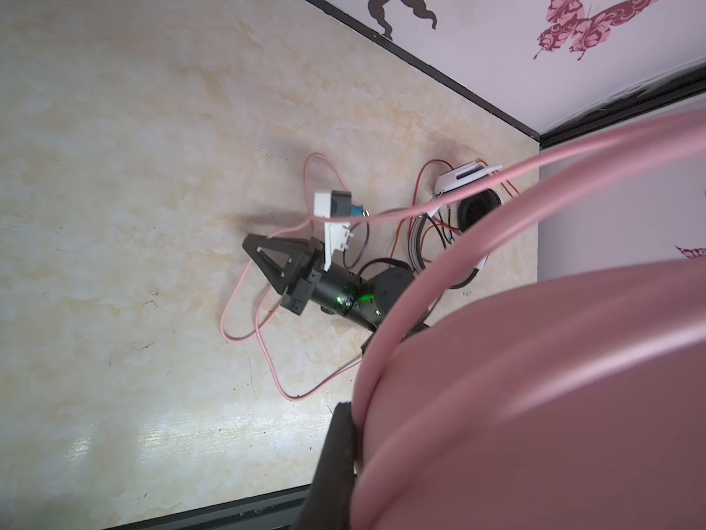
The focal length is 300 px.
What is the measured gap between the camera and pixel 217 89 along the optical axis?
40.4 centimetres

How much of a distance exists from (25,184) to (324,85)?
15.57 inches

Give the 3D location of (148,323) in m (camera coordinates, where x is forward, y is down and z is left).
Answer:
(0.363, 0.064, 0.245)

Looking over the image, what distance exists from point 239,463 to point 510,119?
2.962 feet

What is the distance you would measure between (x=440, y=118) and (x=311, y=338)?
1.604ft

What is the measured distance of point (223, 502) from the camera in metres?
0.399

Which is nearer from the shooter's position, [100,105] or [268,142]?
[100,105]

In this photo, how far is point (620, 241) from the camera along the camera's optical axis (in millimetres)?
678

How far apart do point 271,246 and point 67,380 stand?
0.821ft

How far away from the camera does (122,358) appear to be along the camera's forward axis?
350 millimetres

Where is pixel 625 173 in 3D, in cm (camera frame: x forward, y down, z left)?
(5.2, -1.5, -4.9)

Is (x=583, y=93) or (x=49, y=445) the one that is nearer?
(x=49, y=445)

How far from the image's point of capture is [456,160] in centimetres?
62.9

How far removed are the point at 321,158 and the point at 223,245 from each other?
199 millimetres

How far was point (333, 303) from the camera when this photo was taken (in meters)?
0.385

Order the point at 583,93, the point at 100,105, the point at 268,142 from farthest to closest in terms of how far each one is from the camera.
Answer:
1. the point at 583,93
2. the point at 268,142
3. the point at 100,105

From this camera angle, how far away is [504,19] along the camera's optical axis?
525 mm

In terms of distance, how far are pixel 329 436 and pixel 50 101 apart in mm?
456

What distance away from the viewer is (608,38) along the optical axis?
0.543m

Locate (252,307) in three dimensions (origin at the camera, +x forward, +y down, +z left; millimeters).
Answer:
(420, 54, 141)

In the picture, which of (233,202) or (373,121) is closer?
(233,202)

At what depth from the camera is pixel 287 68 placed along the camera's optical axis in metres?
0.453

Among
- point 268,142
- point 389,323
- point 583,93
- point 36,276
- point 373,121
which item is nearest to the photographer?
point 389,323
